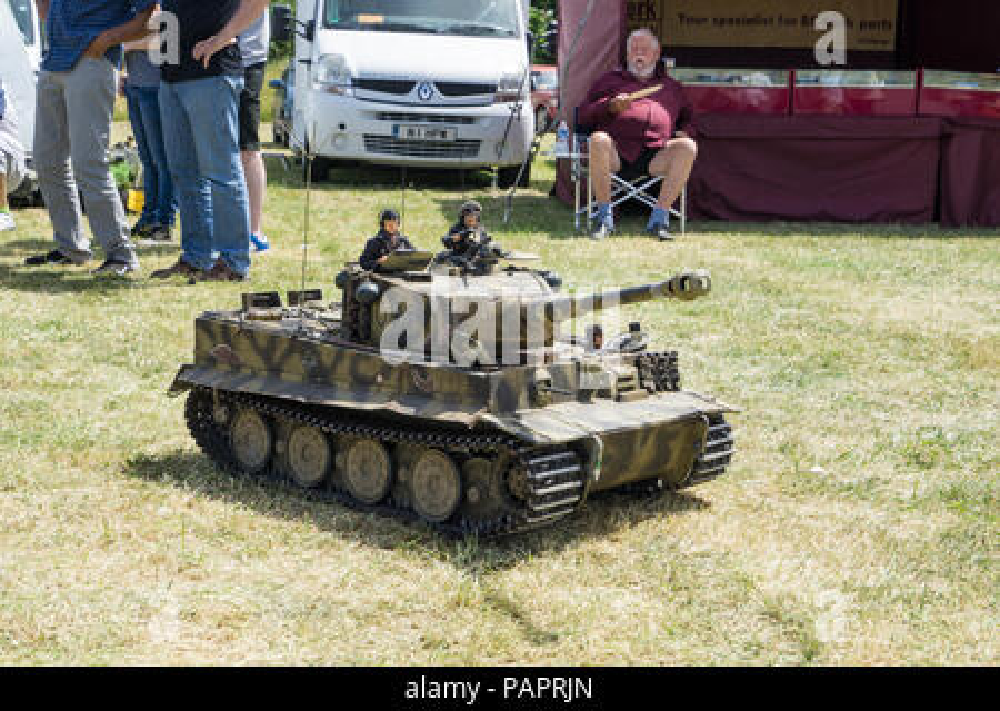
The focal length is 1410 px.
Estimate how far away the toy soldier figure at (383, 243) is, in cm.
618.8
